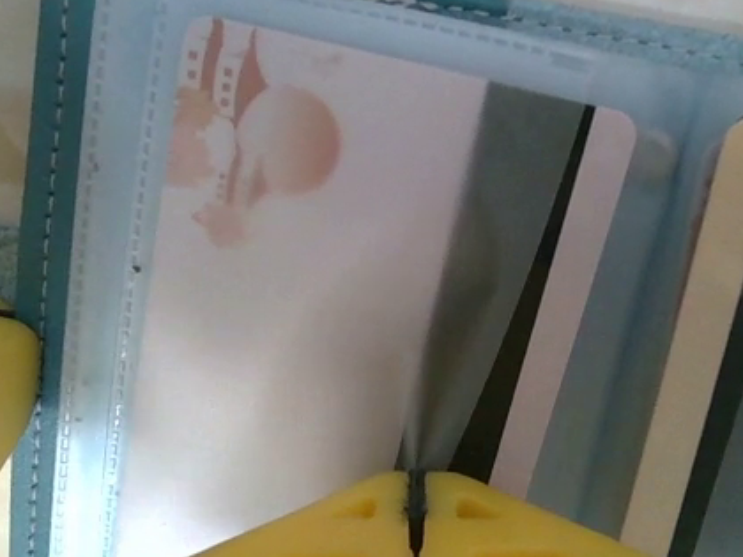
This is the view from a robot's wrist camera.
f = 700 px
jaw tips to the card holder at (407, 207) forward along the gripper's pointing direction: 1.2 centimeters
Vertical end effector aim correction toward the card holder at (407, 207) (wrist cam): up
